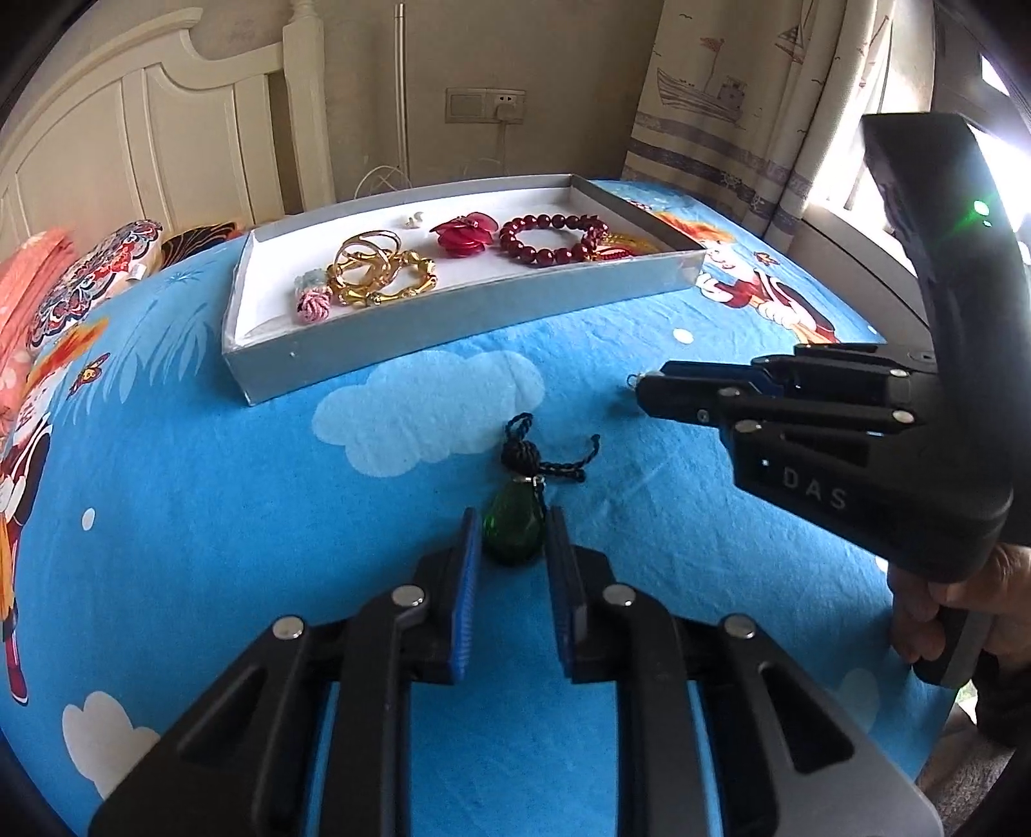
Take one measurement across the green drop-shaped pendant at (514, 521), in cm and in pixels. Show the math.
True span ≈ 3.0 cm
Edge pixels: (514, 477), (514, 566)
Span in the image = 566 − 477 = 89 px
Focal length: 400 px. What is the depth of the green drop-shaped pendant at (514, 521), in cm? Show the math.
Distance = focal length × true span / span in the image = 400 × 3.0 / 89 = 13.5 cm
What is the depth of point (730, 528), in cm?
13.4
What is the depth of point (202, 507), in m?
0.12
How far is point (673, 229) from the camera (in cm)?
24.9
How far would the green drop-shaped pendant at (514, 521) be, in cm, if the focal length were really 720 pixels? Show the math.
Distance = focal length × true span / span in the image = 720 × 3.0 / 89 = 24.3 cm
